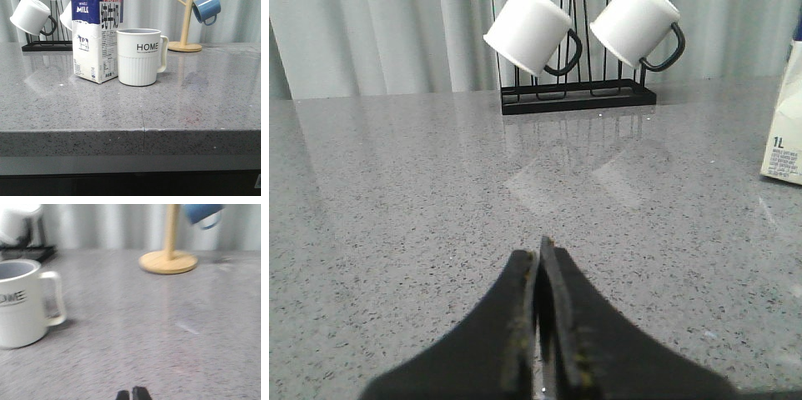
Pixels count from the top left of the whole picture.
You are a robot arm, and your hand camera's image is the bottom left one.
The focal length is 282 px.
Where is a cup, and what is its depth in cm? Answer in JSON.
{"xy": [11, 303], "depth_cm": 34.6}
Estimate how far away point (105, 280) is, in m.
0.582
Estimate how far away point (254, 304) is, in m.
0.460
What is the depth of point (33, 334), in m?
0.383
